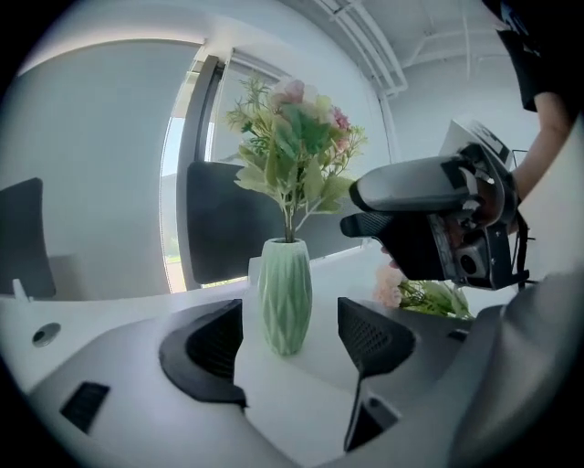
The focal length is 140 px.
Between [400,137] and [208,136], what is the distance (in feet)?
7.271

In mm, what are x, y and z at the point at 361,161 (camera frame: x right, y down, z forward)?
(449, -458, 761)

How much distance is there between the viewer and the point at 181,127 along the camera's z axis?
1.182ft

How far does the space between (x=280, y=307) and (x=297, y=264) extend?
0.136 feet

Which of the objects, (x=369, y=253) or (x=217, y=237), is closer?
(x=217, y=237)

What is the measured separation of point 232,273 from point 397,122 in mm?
2499

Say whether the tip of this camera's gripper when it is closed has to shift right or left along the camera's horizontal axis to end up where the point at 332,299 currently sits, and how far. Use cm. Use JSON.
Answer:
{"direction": "right", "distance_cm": 6.8}

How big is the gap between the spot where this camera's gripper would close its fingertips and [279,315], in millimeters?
27

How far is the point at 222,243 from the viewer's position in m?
0.253

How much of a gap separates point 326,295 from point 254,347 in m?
0.160

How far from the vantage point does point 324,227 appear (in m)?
0.429

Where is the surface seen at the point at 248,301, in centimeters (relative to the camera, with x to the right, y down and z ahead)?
(-7.5, 12.0, 22.5)

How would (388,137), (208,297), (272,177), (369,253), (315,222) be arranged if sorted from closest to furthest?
(272,177) → (208,297) → (315,222) → (369,253) → (388,137)

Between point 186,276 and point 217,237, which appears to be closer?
point 217,237

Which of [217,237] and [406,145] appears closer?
[217,237]

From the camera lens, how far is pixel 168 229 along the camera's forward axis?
1.166 ft

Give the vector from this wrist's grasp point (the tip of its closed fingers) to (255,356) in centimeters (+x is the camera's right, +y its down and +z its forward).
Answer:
(-4.7, 7.9, 0.8)

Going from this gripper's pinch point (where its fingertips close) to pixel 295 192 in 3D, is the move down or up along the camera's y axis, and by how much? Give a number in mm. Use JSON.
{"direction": "up", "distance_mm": 89}

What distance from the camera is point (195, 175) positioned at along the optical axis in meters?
0.207

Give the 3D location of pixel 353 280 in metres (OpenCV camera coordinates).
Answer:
(0.150, 0.112, 0.305)

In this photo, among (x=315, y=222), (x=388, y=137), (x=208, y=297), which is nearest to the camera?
(x=208, y=297)

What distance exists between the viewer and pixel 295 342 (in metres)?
0.119

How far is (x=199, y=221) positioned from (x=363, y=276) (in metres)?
0.388

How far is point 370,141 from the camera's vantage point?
0.876 meters

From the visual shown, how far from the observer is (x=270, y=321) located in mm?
116

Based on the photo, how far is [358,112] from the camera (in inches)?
29.74

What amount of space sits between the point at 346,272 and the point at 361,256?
0.200 metres
